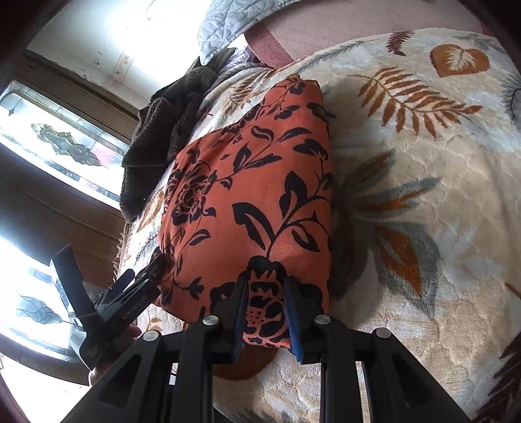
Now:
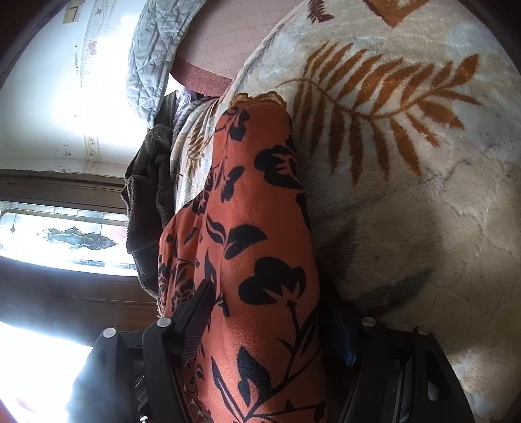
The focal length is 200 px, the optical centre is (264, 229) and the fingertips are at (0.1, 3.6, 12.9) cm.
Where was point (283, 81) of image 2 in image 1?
[355, 74]
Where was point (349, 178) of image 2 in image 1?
[394, 129]
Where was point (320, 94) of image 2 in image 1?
[382, 90]
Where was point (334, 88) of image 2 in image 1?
[394, 90]
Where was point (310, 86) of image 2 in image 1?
[376, 83]
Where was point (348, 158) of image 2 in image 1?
[395, 121]
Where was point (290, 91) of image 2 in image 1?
[359, 81]
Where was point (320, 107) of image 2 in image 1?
[381, 95]
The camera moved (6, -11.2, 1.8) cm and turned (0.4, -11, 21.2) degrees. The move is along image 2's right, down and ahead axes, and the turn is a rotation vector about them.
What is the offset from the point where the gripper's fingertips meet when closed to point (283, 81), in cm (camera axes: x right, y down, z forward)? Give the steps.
Match in image 1: (355, 74)
Lens distortion: too large to triangulate
Estimated depth: about 17.3 cm
Right of the camera: about 2.1 cm
Down from the camera: about -16.1 cm
Offset = (right, down, depth) - fingertips = (2.1, -16.1, 17.3) - (0.1, 3.6, 12.9) = (2.0, -19.7, 4.4) cm
Between the fingers? no
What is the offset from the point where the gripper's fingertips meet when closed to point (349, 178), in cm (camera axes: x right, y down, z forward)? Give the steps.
Match in image 1: (394, 129)
Lens distortion: too large to triangulate
Estimated depth: about 11.0 cm
Right of the camera: about 5.1 cm
Down from the camera: about -3.1 cm
Offset = (right, down, depth) - fingertips = (5.1, -3.1, 11.0) - (0.1, 3.6, 12.9) = (5.0, -6.7, -1.9) cm
Between the fingers? no
